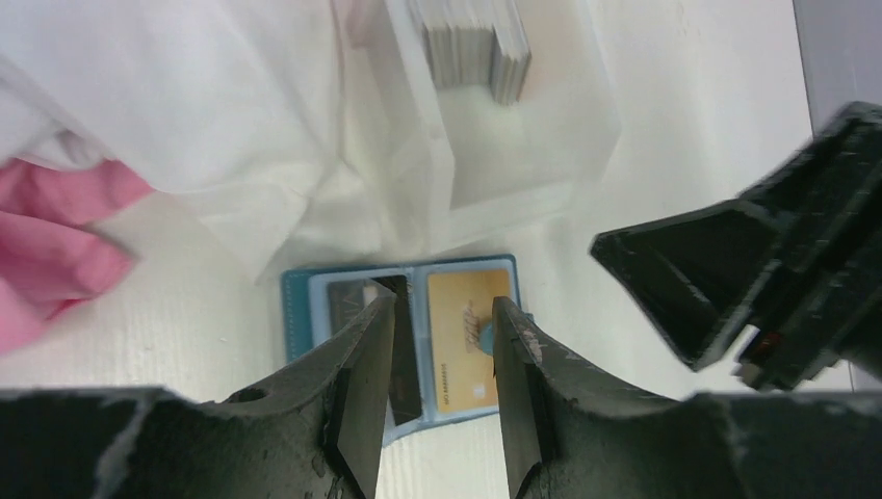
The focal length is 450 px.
- How much left-right adjustment before the fingers are lined up with the gold-tan card at 464,291?
- 0.012 metres to the right
- distance from camera to the dark VIP card at 351,293?
1: 0.244 metres
2: 0.117 metres
3: 0.081 metres
4: 0.169 metres
- 1
- Does the TCP fall short of the white cloth at 185,87 after 0.07 metres along its heading?
1: Yes
2: No
- 1
- So is the white cloth at 185,87 left of the fingers, or right of them?
1: left
2: right
- 1
- Q: lateral offset of the dark VIP card at 351,293 from the end effector's fingertips.
1: 0.051 metres to the left
2: 0.051 metres to the right
- 1
- By how much should the gripper move forward to bring its tips level with the gold-tan card at 464,291?
1: 0.080 metres
2: 0.150 metres
- 1
